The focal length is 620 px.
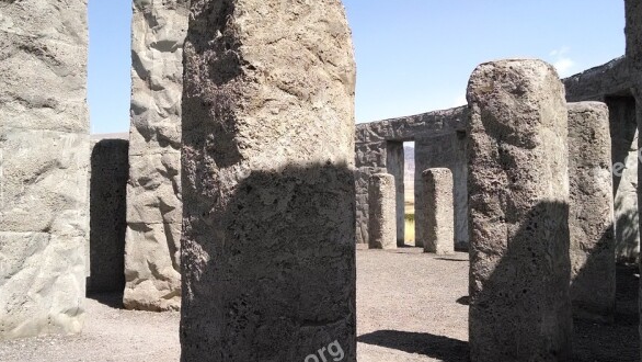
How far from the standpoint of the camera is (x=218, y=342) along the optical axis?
2.46 meters

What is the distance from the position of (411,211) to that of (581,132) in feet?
130

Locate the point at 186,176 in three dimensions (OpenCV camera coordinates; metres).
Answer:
(-0.59, -0.02, 2.72)

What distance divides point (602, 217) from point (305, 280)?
4468 millimetres

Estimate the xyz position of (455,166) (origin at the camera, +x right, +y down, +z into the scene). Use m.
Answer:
(3.26, -0.36, 15.09)

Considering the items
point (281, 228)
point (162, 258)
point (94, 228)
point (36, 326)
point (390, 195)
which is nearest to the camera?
point (281, 228)

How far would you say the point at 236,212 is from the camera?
7.97 feet

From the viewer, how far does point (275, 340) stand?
244 centimetres

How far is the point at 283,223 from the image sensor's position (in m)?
2.48

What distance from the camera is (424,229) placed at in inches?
531

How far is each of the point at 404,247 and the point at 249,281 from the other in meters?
13.3

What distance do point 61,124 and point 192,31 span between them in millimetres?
2048

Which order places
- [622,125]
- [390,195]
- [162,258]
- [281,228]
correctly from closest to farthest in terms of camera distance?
[281,228] → [162,258] → [622,125] → [390,195]

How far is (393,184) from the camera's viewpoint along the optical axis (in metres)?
14.4

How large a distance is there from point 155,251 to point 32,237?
62.1 inches

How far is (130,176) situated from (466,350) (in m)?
3.33

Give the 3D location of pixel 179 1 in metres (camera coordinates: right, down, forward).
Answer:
(-1.32, -1.66, 5.71)

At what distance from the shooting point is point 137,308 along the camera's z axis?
5664 millimetres

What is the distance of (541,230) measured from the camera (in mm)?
4034

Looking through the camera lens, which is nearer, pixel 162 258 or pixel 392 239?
pixel 162 258

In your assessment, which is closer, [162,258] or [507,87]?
[507,87]

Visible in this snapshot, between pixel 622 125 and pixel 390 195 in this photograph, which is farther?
pixel 390 195

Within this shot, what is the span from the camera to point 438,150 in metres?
15.7
